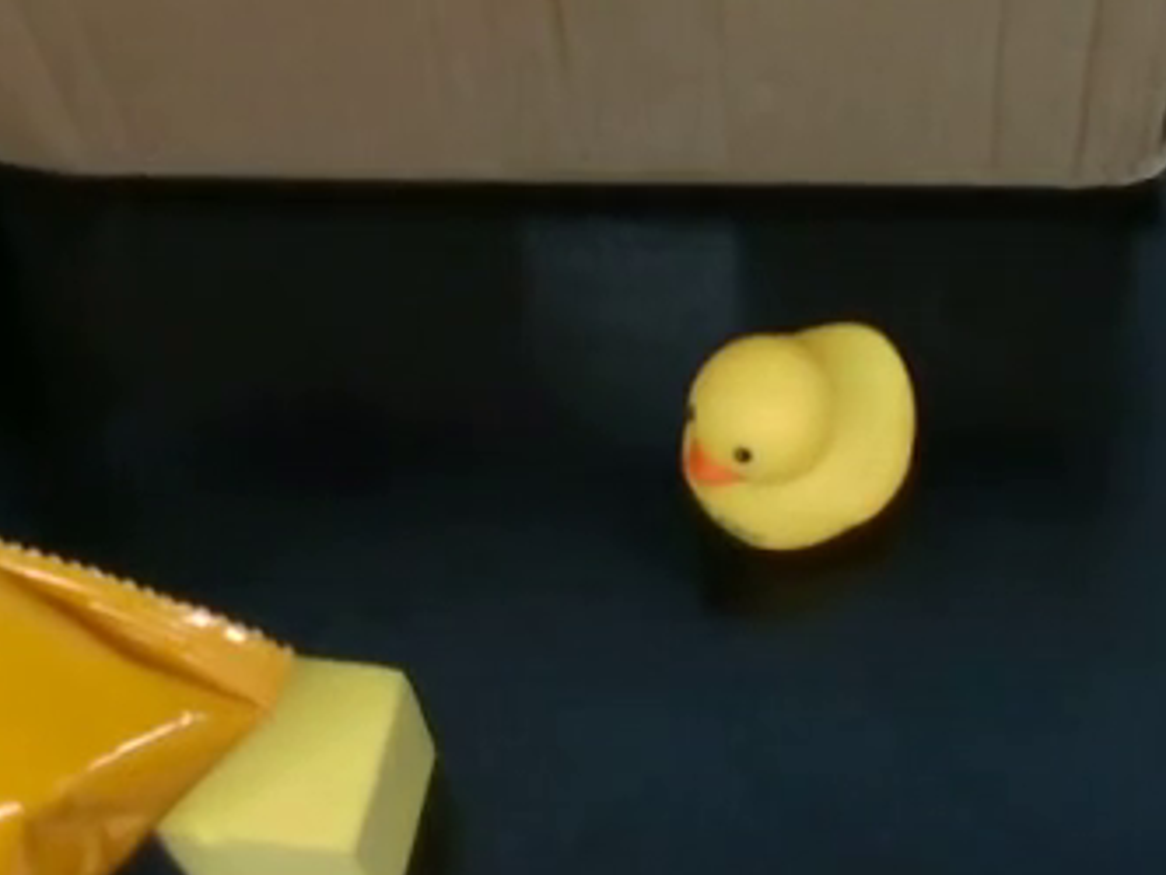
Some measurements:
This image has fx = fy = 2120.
Which side of the yellow block near (306, 792) needs a block so the rubber duck near (807, 435) can't slide sideways into it, right or left, from the camera's view? Answer: Right
Does moving the yellow block near (306, 792) to the image centre require decreasing its x-coordinate? Answer: No
